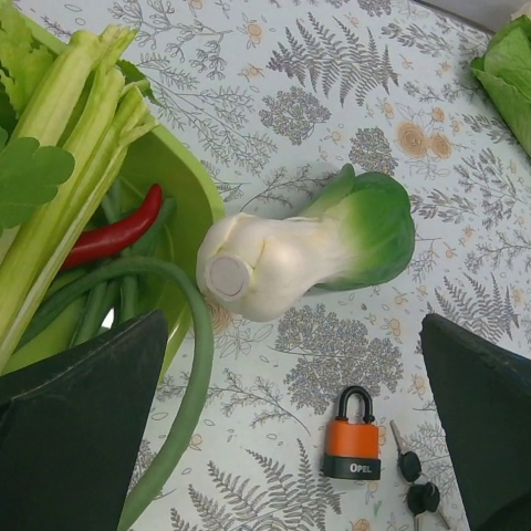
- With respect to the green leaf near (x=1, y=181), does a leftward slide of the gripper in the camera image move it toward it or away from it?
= toward it
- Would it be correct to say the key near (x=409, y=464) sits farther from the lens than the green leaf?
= yes
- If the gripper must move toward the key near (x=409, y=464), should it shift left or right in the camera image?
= right
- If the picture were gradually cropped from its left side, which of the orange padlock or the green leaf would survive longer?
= the orange padlock
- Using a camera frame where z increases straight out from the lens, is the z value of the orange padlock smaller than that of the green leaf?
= no
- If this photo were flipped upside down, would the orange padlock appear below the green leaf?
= no
